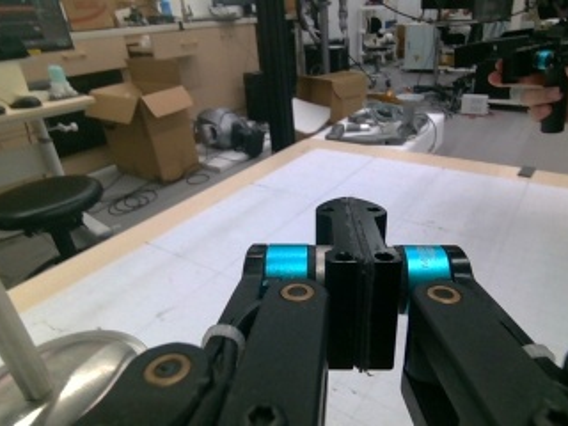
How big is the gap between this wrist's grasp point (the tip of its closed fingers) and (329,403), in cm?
21.0

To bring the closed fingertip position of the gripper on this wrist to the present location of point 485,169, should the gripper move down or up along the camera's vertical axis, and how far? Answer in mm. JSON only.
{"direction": "up", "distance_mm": 80}

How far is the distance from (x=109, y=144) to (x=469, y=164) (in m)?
2.452

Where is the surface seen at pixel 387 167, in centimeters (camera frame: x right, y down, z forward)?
(17.9, -7.8, 65.2)

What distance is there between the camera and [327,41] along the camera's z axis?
11.577 feet

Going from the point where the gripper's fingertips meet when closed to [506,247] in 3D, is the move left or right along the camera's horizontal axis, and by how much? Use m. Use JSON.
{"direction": "right", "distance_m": 0.234}

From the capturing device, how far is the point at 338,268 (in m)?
0.077

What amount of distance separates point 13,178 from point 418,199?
1910 millimetres

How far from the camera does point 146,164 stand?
2.403 meters

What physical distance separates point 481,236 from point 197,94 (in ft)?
9.658

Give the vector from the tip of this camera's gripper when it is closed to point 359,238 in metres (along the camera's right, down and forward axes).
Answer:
(-0.001, -0.002, -0.028)

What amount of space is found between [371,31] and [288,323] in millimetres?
4843

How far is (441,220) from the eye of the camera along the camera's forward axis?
482 millimetres

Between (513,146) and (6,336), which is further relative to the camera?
(513,146)

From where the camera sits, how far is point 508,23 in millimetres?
3358

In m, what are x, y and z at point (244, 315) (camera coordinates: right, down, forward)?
(-0.007, 0.018, 0.070)

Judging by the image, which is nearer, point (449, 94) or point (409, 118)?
point (409, 118)

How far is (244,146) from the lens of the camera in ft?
8.667

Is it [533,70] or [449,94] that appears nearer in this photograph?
[533,70]

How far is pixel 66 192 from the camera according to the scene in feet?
4.028

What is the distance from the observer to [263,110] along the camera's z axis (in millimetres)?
3328

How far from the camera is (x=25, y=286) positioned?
1.476 ft

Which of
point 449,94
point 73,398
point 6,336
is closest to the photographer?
point 6,336

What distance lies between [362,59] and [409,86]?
2.507ft

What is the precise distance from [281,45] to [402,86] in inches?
112.65

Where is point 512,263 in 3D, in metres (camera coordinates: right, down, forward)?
(0.242, 0.054, 0.391)

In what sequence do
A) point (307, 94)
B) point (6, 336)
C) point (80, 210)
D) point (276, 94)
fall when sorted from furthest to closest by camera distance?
point (307, 94), point (276, 94), point (80, 210), point (6, 336)
